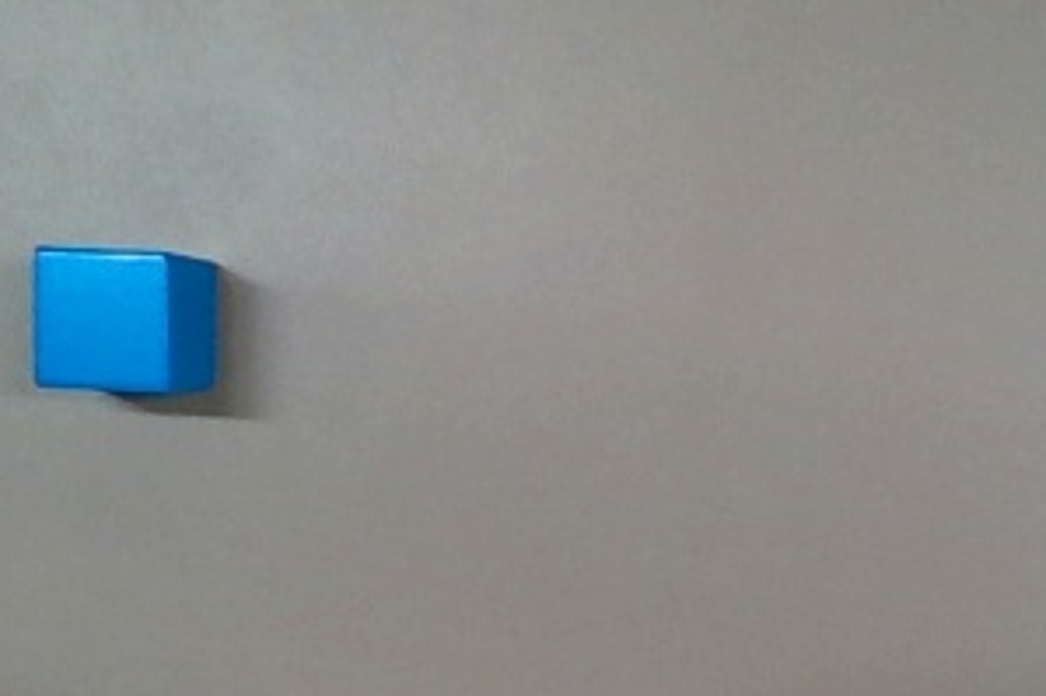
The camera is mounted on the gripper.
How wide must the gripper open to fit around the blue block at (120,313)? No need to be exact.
About 6 centimetres
